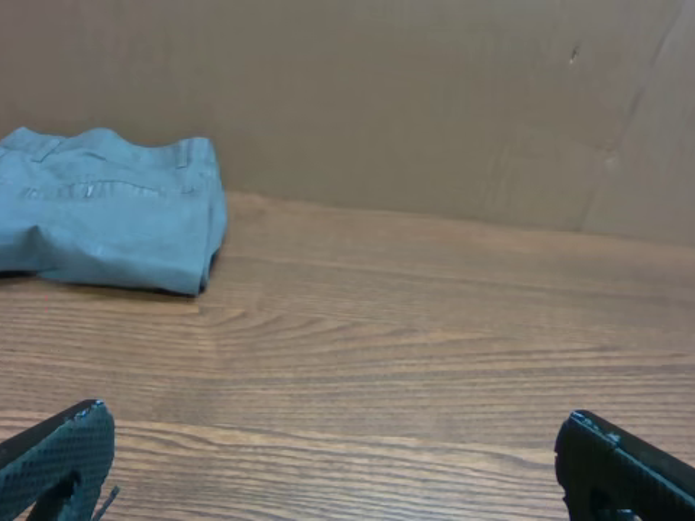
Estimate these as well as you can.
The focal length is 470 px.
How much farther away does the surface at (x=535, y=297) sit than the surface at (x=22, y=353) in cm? 16 cm
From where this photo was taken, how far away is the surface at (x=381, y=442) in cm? 30 cm
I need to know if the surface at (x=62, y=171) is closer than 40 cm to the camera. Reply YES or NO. NO
